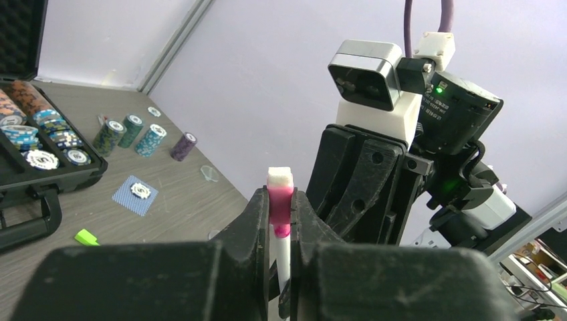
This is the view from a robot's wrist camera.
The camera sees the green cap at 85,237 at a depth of 40.4 centimeters.
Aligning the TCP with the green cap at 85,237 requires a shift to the left.
